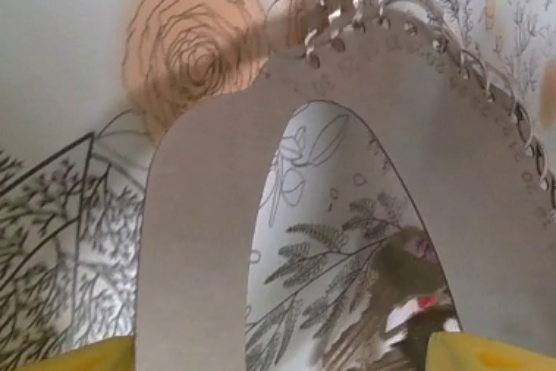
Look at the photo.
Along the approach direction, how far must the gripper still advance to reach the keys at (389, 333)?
7.4 cm

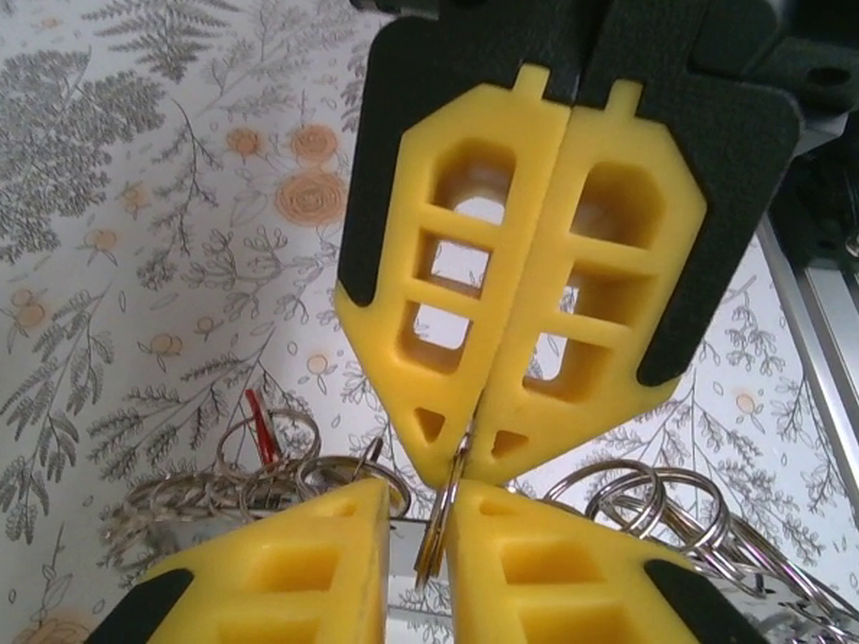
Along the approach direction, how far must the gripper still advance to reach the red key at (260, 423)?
12.0 cm

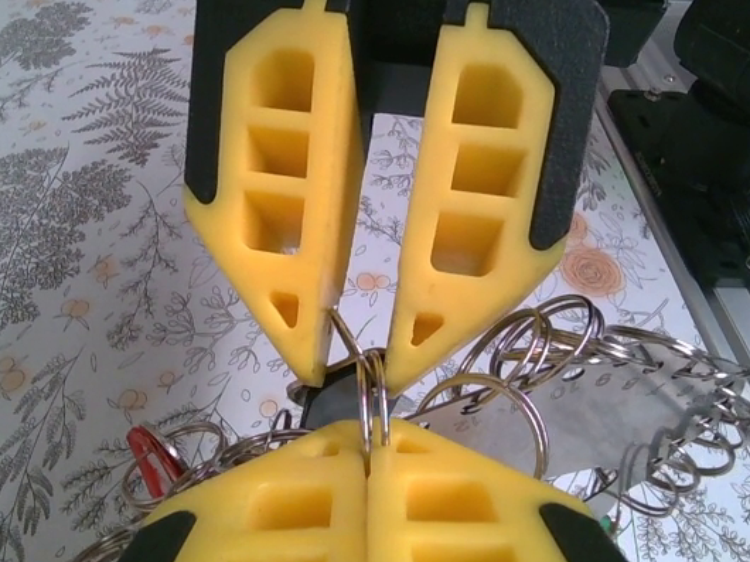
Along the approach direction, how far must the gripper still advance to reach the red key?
11.3 cm

